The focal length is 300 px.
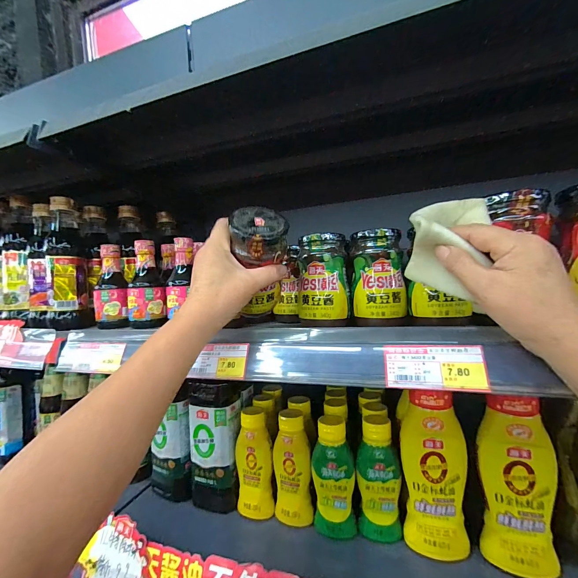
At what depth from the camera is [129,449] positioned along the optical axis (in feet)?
0.726

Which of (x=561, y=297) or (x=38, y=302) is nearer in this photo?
(x=561, y=297)

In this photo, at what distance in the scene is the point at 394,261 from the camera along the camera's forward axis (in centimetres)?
36.9

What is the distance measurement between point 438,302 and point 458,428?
18.2cm

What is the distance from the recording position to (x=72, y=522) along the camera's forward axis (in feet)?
0.606

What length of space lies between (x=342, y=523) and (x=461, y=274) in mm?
394

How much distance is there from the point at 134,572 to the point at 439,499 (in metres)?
0.407

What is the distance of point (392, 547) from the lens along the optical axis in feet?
1.314

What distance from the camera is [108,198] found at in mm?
671

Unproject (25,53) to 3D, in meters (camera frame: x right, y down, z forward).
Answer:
(-0.908, -0.814, 1.031)

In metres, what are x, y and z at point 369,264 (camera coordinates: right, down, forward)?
(0.101, -0.030, 0.373)

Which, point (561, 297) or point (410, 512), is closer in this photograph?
point (561, 297)

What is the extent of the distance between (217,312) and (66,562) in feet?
0.636

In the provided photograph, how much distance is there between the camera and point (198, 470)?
0.489 metres

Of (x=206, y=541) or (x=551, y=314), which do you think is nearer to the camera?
(x=551, y=314)

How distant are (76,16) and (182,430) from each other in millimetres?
1399

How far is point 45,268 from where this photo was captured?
55.4 cm

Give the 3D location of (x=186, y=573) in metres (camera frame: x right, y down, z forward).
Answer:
(-0.126, 0.350, 0.368)

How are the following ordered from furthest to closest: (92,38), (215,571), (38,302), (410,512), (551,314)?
(92,38), (38,302), (410,512), (215,571), (551,314)

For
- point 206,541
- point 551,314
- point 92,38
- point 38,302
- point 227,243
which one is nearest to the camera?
point 551,314

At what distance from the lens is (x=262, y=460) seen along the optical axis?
0.468 m

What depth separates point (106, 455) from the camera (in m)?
0.206

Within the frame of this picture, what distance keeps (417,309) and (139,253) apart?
0.444 meters
